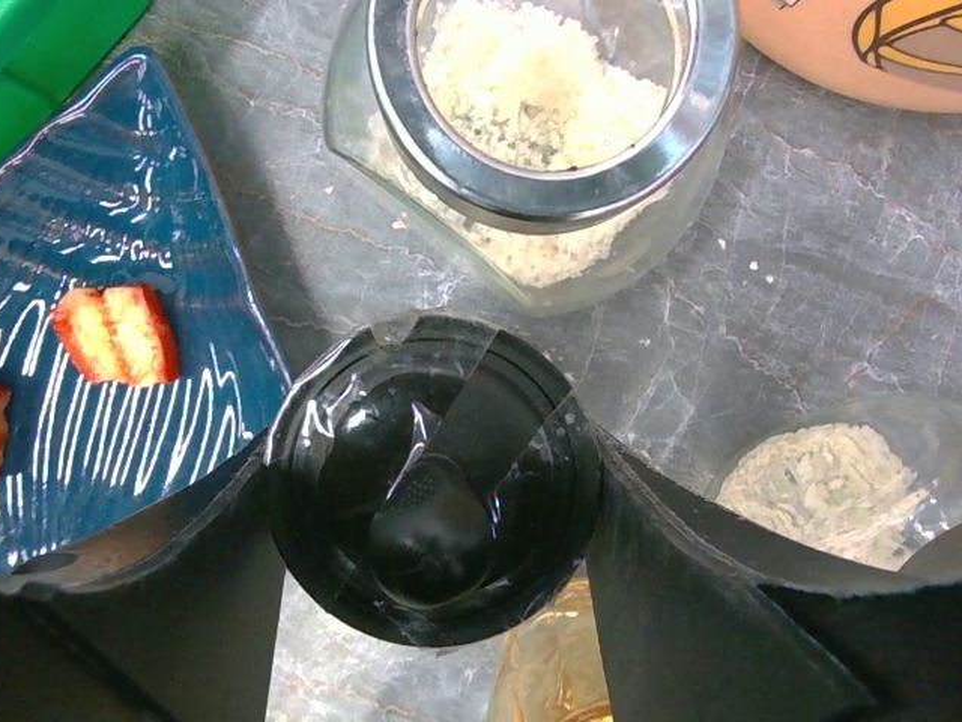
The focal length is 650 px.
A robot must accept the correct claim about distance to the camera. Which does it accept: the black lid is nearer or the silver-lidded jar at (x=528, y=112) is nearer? The black lid is nearer.
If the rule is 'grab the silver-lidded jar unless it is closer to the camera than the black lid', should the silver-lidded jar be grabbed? Yes.
